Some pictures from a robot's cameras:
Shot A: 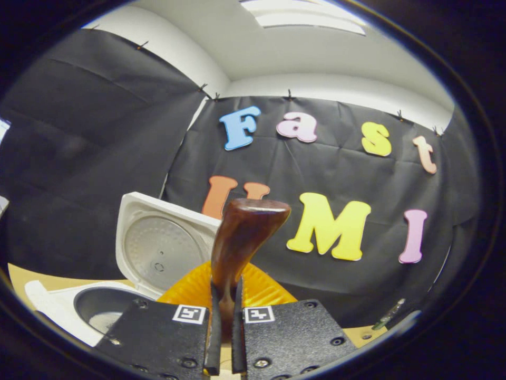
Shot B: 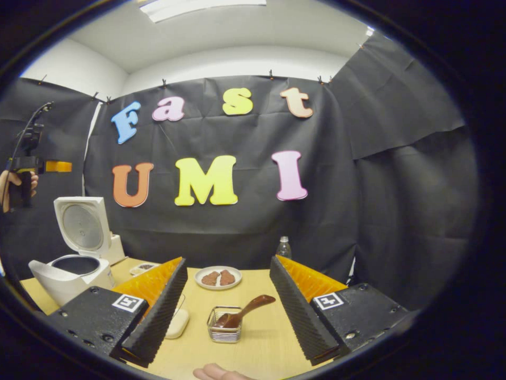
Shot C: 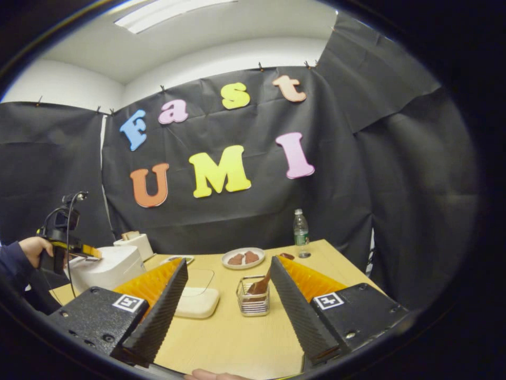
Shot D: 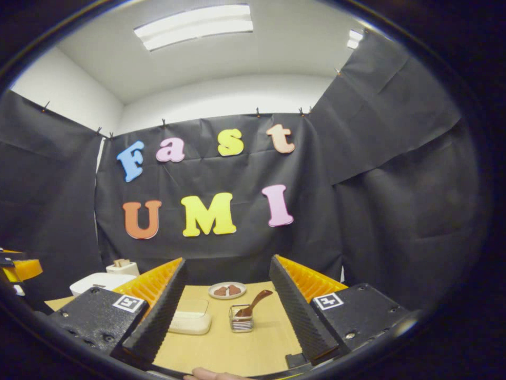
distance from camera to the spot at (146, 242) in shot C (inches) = 32.9
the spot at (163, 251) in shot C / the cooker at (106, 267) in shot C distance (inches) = 26.1
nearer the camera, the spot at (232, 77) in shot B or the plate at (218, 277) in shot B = plate at (218, 277) in shot B
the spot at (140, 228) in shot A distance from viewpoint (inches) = 10.1
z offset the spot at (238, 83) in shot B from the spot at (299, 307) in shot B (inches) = 37.3
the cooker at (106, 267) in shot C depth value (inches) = 12.5
